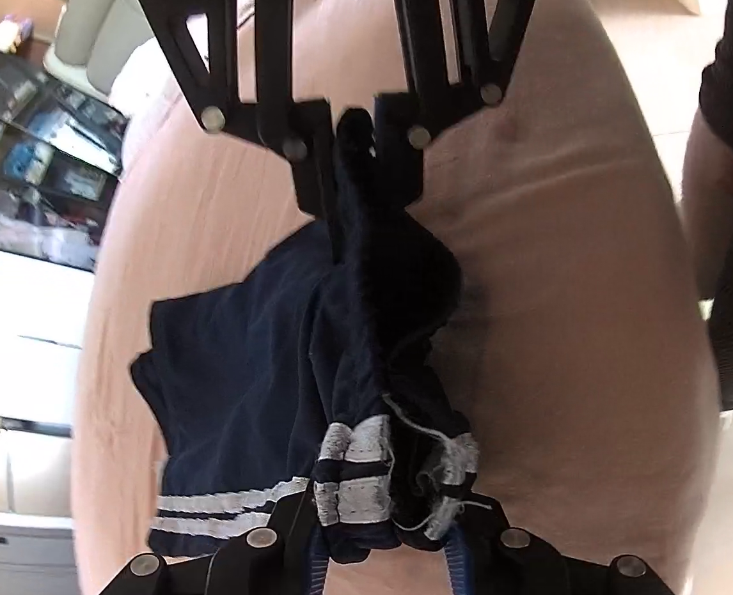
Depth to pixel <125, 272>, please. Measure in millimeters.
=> 661 millimeters
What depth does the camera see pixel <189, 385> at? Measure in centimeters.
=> 29.3 centimeters
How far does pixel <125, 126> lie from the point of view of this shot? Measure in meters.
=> 1.859 meters
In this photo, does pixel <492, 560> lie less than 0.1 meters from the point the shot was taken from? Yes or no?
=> yes
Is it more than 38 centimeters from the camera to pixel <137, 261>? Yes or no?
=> yes
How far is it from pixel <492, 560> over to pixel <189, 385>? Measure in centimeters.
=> 28.6 centimeters
